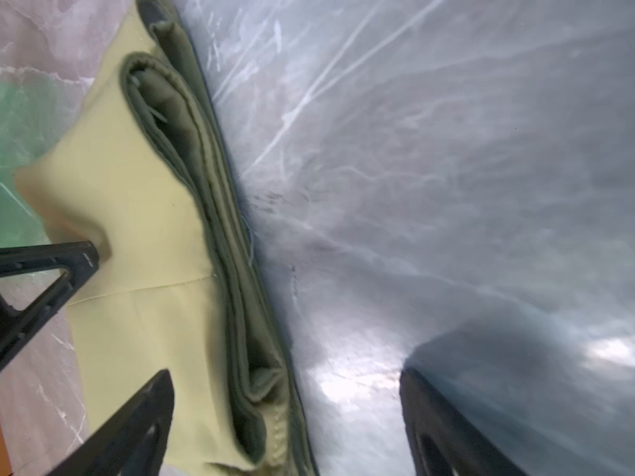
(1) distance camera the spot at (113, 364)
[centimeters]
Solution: 16.1 cm
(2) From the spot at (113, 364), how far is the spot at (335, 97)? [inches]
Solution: 7.8 in
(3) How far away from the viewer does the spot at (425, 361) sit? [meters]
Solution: 0.099 m
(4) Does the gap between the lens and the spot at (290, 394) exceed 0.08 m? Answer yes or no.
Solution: Yes
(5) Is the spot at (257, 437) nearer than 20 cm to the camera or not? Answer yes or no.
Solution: Yes
